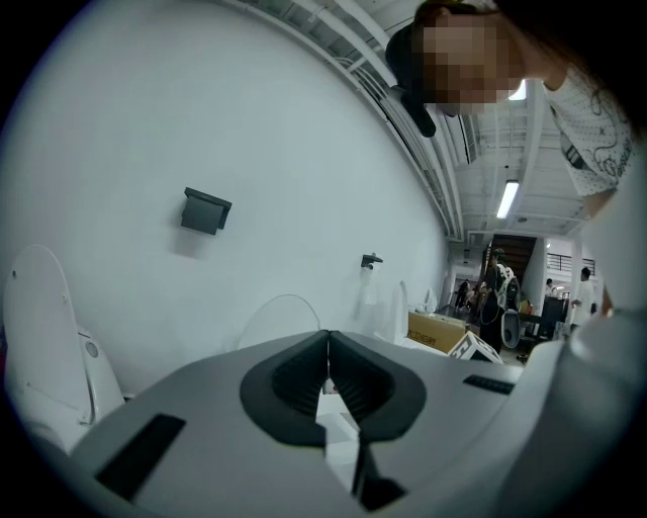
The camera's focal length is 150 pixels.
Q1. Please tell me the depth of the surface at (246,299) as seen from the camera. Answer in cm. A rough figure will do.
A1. 66 cm

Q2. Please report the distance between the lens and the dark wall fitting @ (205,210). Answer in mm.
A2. 443 mm

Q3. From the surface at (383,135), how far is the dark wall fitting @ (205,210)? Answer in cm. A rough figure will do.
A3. 174 cm

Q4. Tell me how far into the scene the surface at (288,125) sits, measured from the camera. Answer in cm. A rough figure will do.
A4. 68 cm

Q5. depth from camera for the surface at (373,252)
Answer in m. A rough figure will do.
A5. 1.29 m

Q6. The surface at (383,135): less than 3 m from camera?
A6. yes

